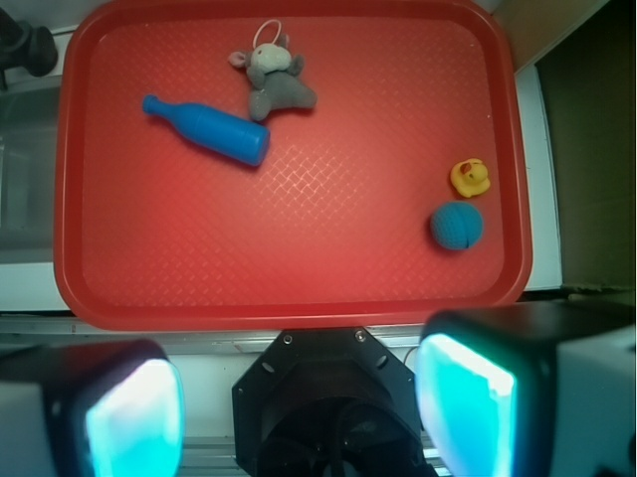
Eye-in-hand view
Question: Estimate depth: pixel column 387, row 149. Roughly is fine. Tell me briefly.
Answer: Estimated at 29 cm.

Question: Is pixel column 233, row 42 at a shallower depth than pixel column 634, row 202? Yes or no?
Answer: no

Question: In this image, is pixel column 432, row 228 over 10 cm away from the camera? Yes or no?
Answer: yes

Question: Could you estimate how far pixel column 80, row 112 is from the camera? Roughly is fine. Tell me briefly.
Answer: Approximately 27 cm.

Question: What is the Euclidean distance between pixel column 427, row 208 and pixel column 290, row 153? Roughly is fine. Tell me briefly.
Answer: About 13 cm apart.

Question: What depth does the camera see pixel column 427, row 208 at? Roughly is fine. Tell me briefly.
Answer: Around 28 cm.

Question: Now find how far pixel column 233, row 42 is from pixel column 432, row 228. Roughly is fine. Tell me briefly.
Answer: The distance is about 24 cm.

